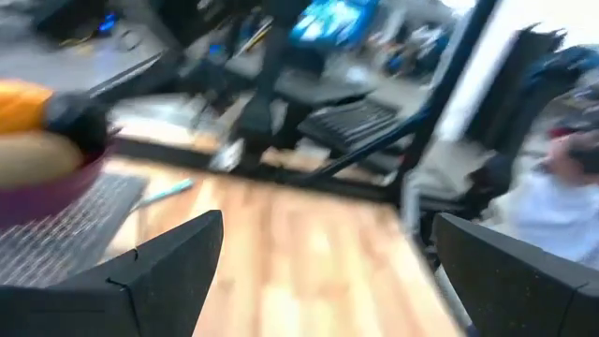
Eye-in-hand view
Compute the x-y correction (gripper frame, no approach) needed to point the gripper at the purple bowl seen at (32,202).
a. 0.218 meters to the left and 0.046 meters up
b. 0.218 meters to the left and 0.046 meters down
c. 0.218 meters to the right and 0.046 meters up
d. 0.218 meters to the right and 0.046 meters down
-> b
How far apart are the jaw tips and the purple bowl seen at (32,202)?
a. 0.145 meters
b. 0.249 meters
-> b
